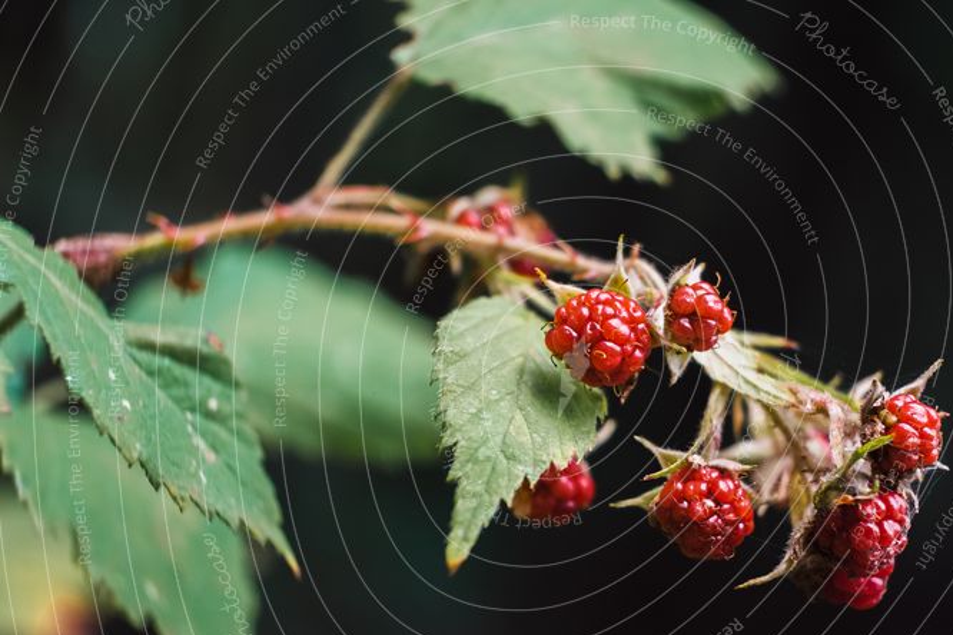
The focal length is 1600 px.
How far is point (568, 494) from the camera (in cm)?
21.9
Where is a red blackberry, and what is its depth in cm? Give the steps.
Pixel: (600, 338)
Opposite edges: (555, 315), (646, 359)
Apparent span = sqrt((646 - 555)^2 + (359 - 315)^2) = 101 px
Physical span ≈ 1.2 cm
Depth = focal length * physical span / apparent span = 1600 * 1.2 / 101 = 19.0 cm
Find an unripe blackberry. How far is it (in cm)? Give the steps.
Pixel: (704, 511)
Opposite edges: (661, 488), (747, 535)
Apparent span = sqrt((747 - 661)^2 + (535 - 488)^2) = 98 px
Physical span ≈ 1.2 cm
Depth = focal length * physical span / apparent span = 1600 * 1.2 / 98 = 19.6 cm
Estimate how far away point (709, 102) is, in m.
0.31
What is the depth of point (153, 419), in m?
0.20
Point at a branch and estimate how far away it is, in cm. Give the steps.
Pixel: (306, 222)
Opposite edges: (57, 243), (607, 261)
Apparent span = sqrt((607 - 57)^2 + (261 - 243)^2) = 550 px
Physical span ≈ 7.6 cm
Depth = focal length * physical span / apparent span = 1600 * 7.6 / 550 = 22.1 cm
